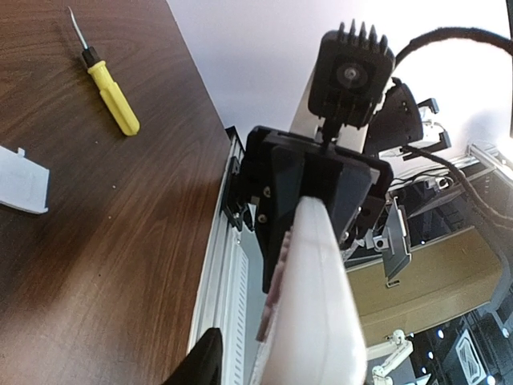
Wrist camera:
Prompt: Looking through the gripper camera, what's the vertical distance between the gripper's aim line and the screwdriver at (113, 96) in centimeters? Roughly is fine. Reply in plain English.
Response: 9 cm up in the tool frame.

Prompt: So is the screwdriver left of the fingers, or right of them? Reply in plain English.
Response: Left, that's it.

Prompt: What forward distance along the gripper's pointing direction separates the fingertips from the screwdriver in centimeters? Roughly is fine. Reply in plain English.
Response: Approx. 17 cm.

